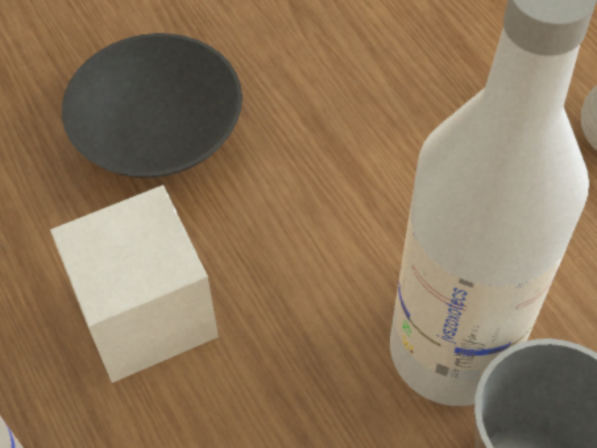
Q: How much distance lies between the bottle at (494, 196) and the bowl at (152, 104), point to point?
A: 34.9 centimetres.
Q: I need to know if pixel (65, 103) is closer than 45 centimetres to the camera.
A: No.
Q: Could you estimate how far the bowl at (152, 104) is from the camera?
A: 70.8 centimetres.
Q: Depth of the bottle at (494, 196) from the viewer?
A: 42.2 centimetres.
